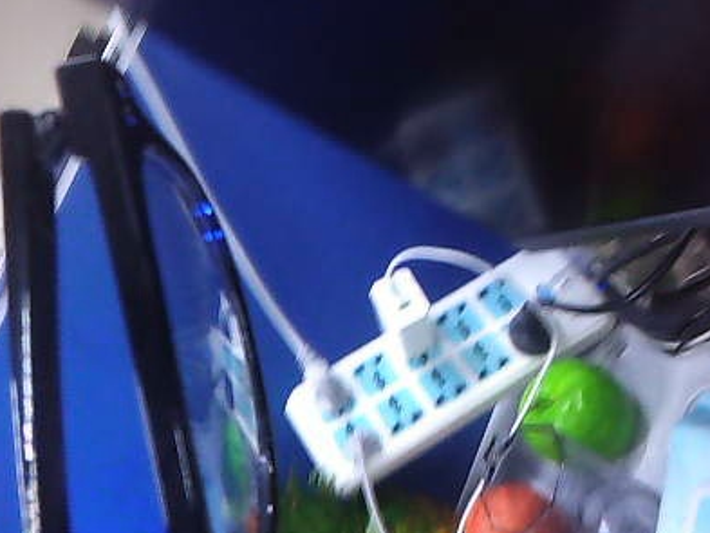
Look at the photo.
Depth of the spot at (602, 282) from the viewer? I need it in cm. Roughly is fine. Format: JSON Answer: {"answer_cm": 65}
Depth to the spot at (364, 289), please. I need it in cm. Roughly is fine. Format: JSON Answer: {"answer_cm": 74}
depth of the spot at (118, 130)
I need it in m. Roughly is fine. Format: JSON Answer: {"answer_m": 0.09}
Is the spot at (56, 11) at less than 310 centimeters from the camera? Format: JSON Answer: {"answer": false}
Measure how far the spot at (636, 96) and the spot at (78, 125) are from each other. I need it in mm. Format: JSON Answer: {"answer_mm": 265}
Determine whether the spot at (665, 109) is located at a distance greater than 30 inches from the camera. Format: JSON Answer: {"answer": false}
